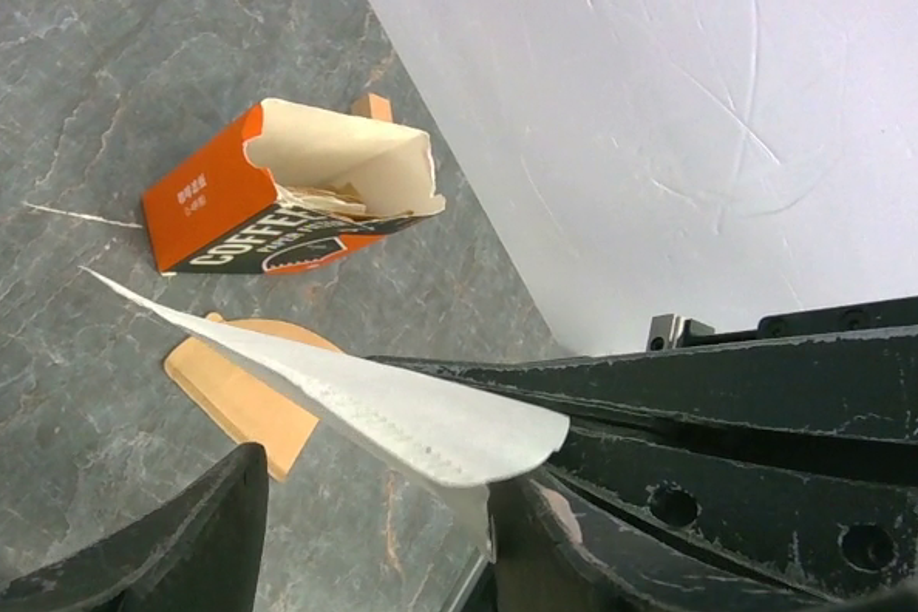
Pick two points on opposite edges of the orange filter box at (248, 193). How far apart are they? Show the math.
Physical span ≈ 18.4 cm
Opposite edges: (147, 219), (430, 148)
Apparent span = √((430 − 147)² + (219 − 148)²) = 292 px
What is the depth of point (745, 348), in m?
0.132
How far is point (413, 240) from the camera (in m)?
0.603
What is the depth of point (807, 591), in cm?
11.6
